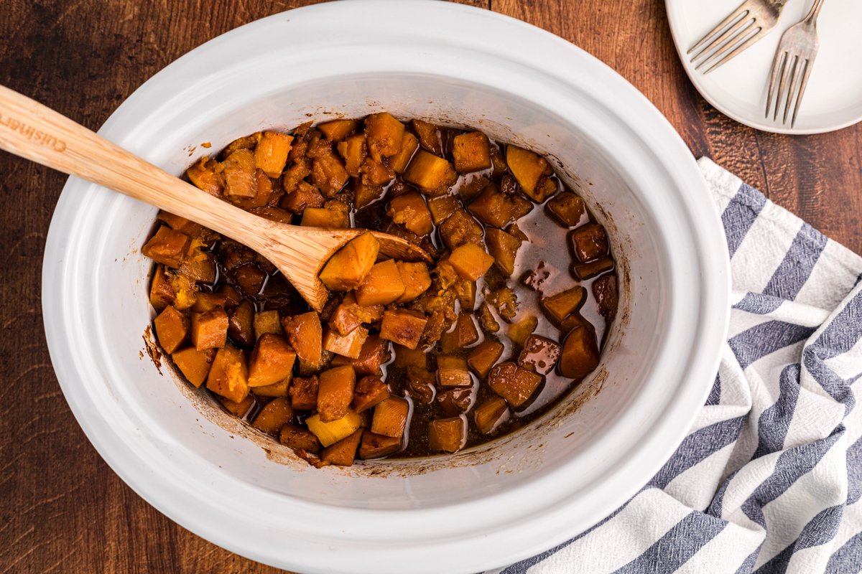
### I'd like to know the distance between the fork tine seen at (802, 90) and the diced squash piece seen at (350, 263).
around 27.5 cm

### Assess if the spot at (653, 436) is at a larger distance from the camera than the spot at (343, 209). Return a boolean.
false

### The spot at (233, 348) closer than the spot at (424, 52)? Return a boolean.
false

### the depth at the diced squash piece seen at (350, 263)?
around 35.3 cm

